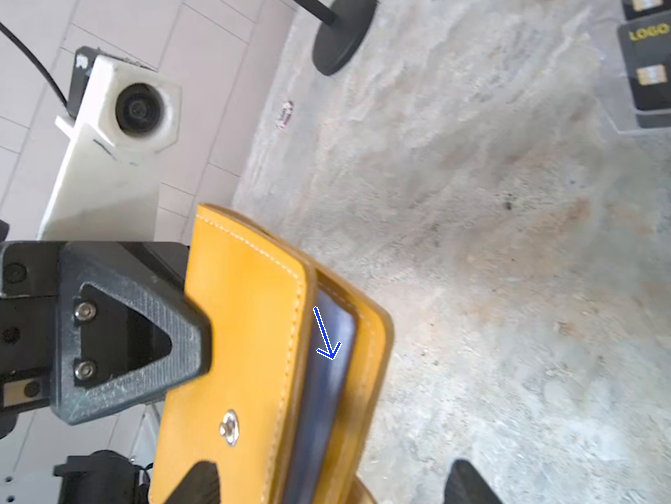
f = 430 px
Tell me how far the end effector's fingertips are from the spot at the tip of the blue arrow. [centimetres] 2.5 cm.
